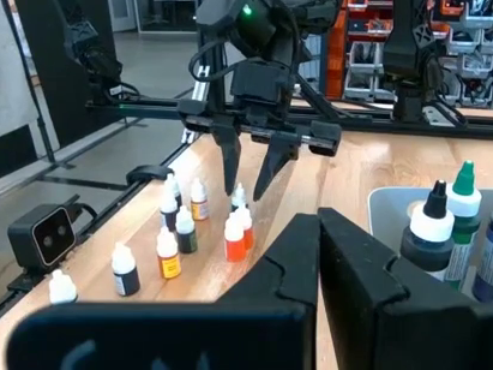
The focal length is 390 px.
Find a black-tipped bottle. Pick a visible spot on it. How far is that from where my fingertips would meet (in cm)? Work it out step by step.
Where the fingertips would meet: pixel (316, 222), depth ≈ 10.9 cm
Black-tipped bottle: pixel (427, 242), depth ≈ 26.6 cm
Ahead = object depth − fingertip depth = 26.6 − 10.9 = 15.7 cm
Right of the fingertips ≈ 9.2 cm
Down from the fingertips ≈ 4.1 cm
Straight-line distance = √(ahead² + right² + down²) = √(15.7² + 9.2² + 4.1²) = 18.7 cm
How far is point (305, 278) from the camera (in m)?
0.07
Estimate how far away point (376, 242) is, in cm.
8.2
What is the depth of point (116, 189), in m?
2.18
